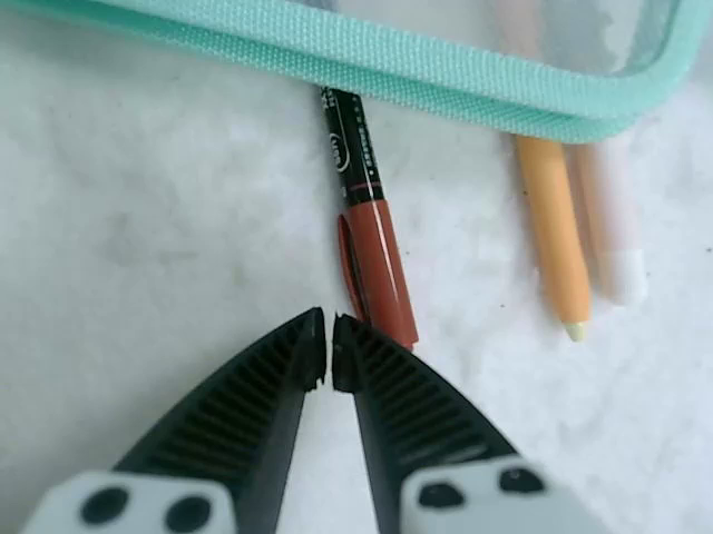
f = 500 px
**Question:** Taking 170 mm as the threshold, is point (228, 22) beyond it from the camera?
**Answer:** no

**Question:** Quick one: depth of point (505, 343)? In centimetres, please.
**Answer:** about 18.5 cm

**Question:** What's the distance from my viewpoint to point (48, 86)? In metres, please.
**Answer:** about 0.153 m

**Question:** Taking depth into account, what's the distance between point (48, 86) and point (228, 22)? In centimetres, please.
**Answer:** about 7.1 cm

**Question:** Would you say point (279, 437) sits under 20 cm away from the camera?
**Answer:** yes

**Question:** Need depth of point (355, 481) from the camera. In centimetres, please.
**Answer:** about 17.0 cm

